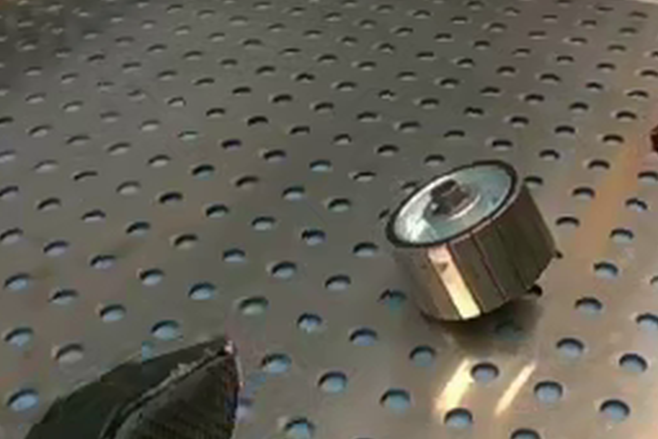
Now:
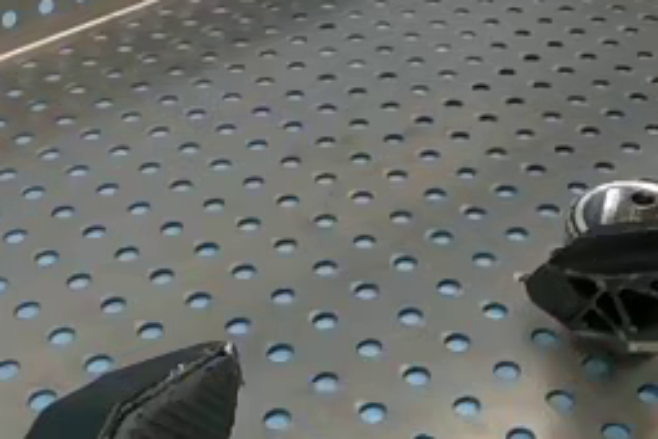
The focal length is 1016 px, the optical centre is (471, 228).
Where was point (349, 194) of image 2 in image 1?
[56, 350]
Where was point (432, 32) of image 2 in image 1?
[135, 106]
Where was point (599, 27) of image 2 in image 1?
[331, 67]
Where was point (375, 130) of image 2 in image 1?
[79, 252]
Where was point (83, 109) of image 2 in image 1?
out of view
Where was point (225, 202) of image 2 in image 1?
out of view
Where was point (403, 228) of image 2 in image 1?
hidden
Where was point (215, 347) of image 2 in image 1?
on the gripper
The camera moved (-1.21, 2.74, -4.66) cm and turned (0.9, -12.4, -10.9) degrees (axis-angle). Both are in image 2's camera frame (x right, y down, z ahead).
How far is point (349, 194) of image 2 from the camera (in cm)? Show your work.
Match in image 1: (56, 350)
Lens distortion: small
Corrected for the turn = (56, 350) rotated by (-0.9, 12.4, 10.9) degrees = (278, 302)
Parallax in y = 302 - 194 = 108 px
Pixels from centre = 302 - 228 = 74 px
Depth = (focal length × move down - pixels from centre × move ahead) / parallax = (1016 × 2.74 - 74 × (-4.66)) / 108 = (2783.84 - (-344.84)) / 108 = 3128.68 / 108 = 29.0 cm
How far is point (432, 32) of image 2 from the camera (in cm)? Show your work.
Match in image 1: (135, 106)
Lens distortion: small
Corrected for the turn = (135, 106) rotated by (-0.9, 12.4, 10.9) degrees = (391, 89)
Parallax in y = 89 - 32 = 57 px
Pixels from centre = 89 - 228 = -139 px
Depth = (focal length × move down - pixels from centre × move ahead) / parallax = (1016 × 2.74 - (-139) × (-4.66)) / 57 = (2783.84 - 647.74) / 57 = 2136.1 / 57 = 37.5 cm
